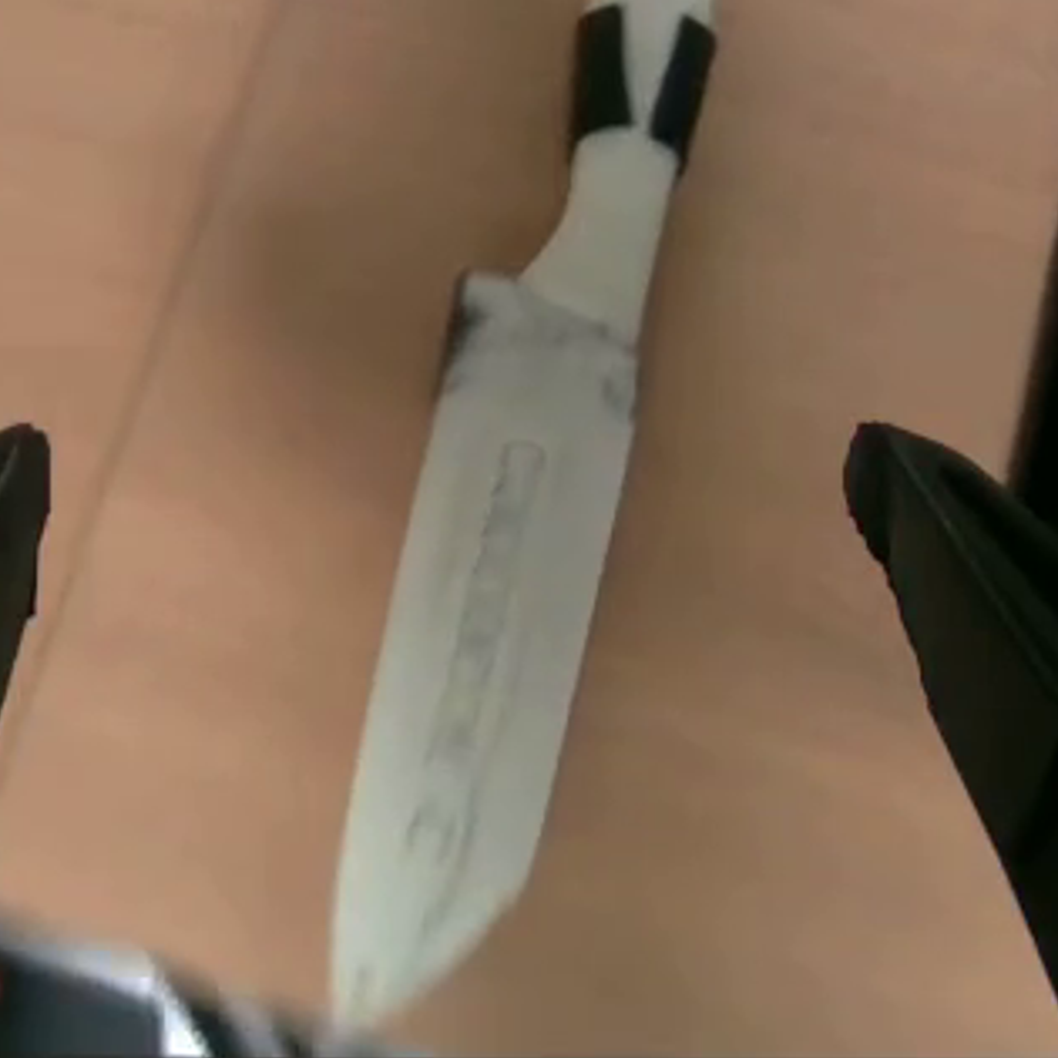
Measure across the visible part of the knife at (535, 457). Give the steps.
Physical size ≈ 4.1 cm
Edges: (432, 435), (623, 477)
Apparent size = √((623 - 432)² + (477 - 435)²) = 196 px
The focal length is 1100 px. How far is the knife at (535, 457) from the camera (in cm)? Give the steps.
Distance = focal length · physical size / apparent size = 1100 · 4.1 / 196 = 23.0 cm
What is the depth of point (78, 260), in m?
0.255
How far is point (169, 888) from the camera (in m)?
0.223
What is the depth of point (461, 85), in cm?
26.7
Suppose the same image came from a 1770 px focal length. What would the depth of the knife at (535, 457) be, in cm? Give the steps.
Distance = focal length · physical size / apparent size = 1770 · 4.1 / 196 = 37.0 cm
